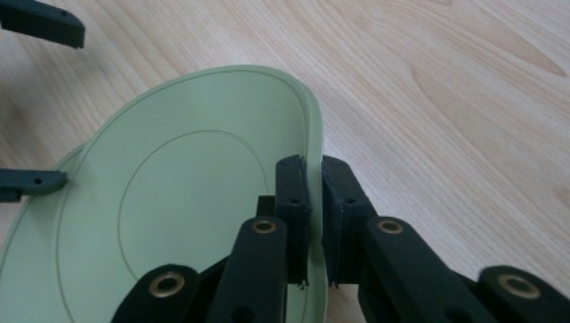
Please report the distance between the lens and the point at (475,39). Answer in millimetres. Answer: Roughly 166 millimetres from the viewpoint.
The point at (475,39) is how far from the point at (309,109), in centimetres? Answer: About 11.2 centimetres apart.
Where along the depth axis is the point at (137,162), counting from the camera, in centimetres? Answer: Roughly 15.9 centimetres from the viewpoint.
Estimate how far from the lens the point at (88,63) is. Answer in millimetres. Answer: Roughly 204 millimetres from the viewpoint.
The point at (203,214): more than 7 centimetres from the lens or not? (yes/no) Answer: Yes.
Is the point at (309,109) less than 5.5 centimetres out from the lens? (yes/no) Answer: No.
